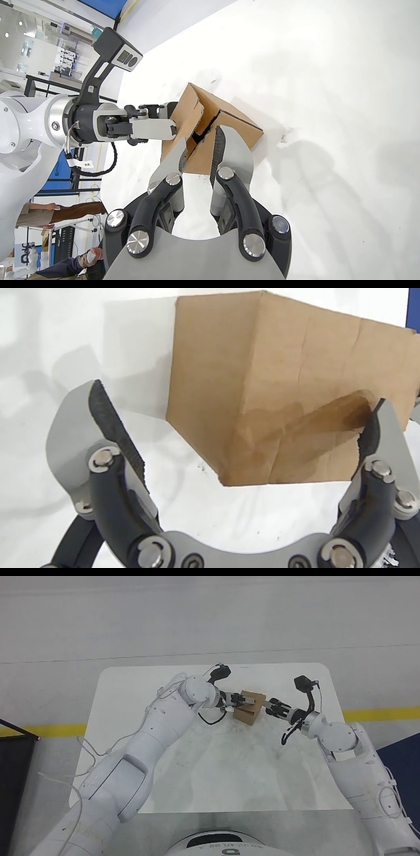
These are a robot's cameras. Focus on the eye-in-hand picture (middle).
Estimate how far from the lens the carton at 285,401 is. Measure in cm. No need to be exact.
11
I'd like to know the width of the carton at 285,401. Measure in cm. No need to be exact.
8
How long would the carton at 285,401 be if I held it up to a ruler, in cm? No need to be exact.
14
